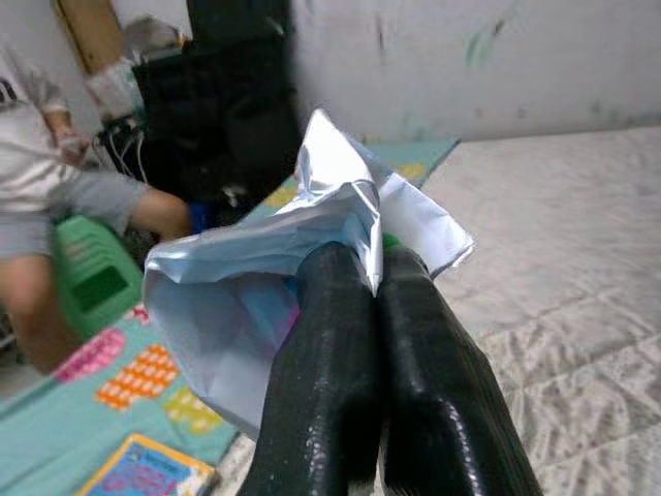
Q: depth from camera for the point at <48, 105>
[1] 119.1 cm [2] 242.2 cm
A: 1
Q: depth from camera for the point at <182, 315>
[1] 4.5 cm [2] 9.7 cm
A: 2
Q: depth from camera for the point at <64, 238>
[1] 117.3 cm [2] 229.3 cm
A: 1
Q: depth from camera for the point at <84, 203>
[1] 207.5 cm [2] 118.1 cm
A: 2
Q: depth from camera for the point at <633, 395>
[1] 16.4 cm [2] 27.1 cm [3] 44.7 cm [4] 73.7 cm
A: 3
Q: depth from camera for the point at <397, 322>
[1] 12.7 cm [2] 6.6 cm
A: 2
